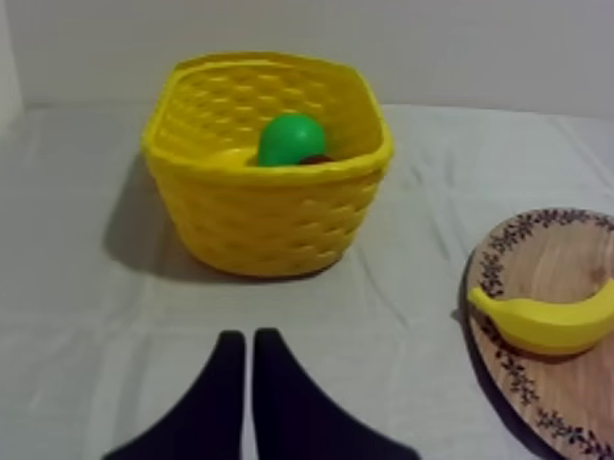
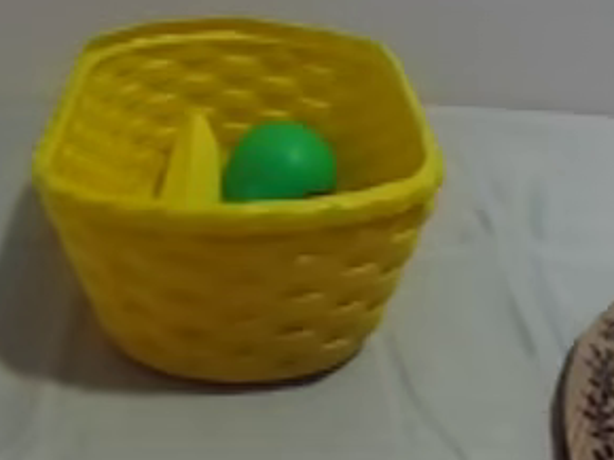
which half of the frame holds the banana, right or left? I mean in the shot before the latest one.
right
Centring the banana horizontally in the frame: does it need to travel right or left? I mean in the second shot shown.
right
